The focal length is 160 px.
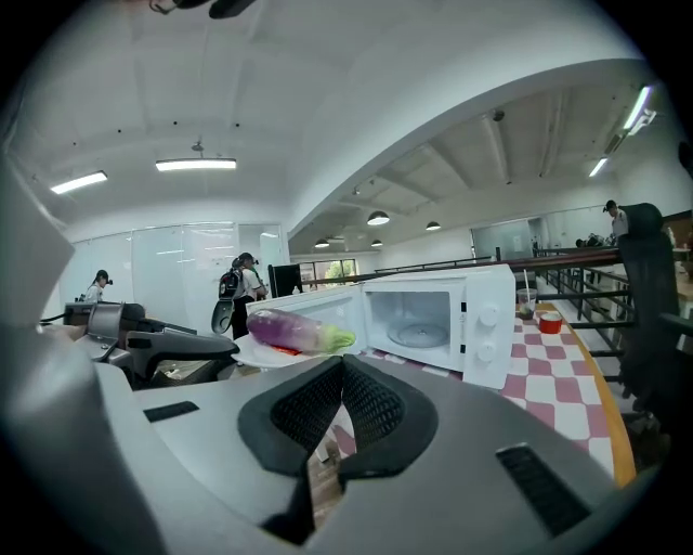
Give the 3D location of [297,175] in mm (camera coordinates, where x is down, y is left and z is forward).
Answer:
(-2079, 1024, 3022)

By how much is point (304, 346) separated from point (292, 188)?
151.32 inches

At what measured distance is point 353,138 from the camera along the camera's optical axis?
1.673 m

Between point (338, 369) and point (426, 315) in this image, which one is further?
point (426, 315)

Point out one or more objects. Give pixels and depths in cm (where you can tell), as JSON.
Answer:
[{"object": "eggplant", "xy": [298, 331], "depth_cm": 17.2}, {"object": "white microwave", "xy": [433, 324]}, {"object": "red cup", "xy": [549, 322]}]

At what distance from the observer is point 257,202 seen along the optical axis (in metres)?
3.343

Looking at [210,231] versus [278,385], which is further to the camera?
[210,231]

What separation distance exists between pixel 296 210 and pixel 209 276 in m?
2.280

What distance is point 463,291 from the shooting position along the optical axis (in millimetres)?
323

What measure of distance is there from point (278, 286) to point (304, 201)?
1.953 metres

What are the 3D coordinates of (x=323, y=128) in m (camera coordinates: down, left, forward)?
(-2.367, 0.375, 2.107)

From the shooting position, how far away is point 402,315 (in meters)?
0.718

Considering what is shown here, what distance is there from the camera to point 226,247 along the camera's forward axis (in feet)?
9.901

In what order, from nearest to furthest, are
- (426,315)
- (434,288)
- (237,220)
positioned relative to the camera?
(434,288), (426,315), (237,220)

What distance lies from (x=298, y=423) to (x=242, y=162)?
4.224 meters

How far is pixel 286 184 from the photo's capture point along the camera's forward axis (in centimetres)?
366.8

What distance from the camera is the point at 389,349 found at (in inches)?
19.88

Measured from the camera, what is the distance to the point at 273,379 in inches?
2.87
